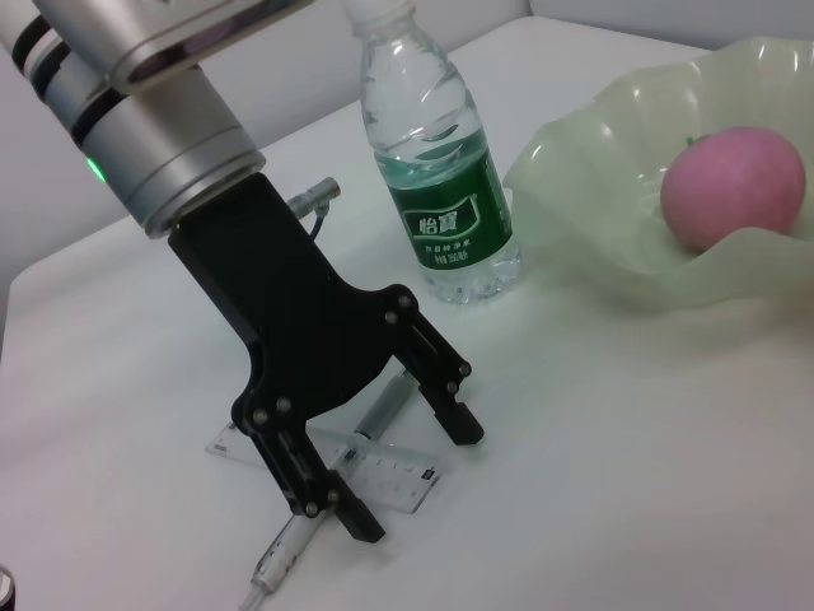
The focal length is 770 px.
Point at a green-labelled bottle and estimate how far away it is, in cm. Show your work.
Location: (439, 191)
Edges: (377, 163), (482, 128)
Apparent size = sqrt((482 - 377)^2 + (163 - 128)^2) = 111 px
Real size ≈ 5.7 cm
Distance from the camera = focal length * real size / apparent size = 770 * 5.7 / 111 = 39.5 cm
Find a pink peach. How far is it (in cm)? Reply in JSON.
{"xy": [731, 185], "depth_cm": 36.3}
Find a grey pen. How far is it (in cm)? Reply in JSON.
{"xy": [379, 418], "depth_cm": 38.1}
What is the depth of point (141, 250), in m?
0.687
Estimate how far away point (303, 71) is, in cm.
80.1
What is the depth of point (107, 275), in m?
0.665
